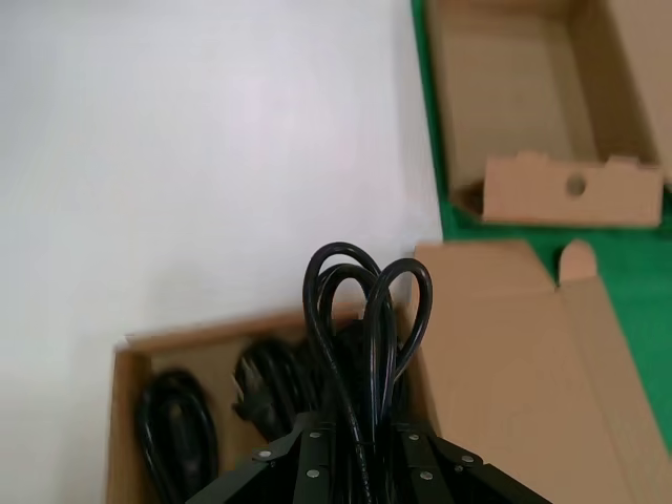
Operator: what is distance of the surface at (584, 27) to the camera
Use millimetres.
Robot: 442 mm.
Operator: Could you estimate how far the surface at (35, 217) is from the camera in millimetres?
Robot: 305 mm.
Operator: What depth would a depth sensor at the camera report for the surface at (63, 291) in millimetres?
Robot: 295 mm.
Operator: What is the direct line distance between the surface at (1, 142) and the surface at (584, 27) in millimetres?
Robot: 566 mm.
